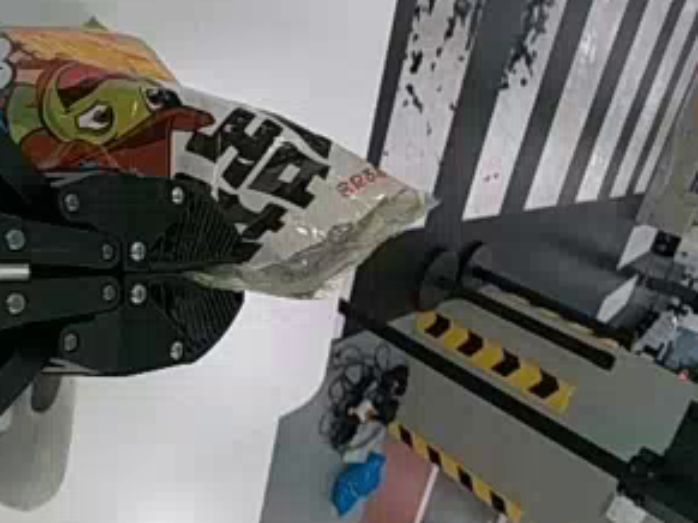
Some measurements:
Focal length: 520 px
Compute the depth of the point at x=593, y=481 in camera coordinates. Answer in m. Digits only.
2.03

The point at x=442, y=104 is how far from the point at x=452, y=109 (m)? Digits only.
0.08

How far away from the viewer does the point at x=665, y=507 sit (m)? Digits only.
1.15

How far is the point at x=435, y=425 from me, looking through this camera (m)? Digits only.
2.53

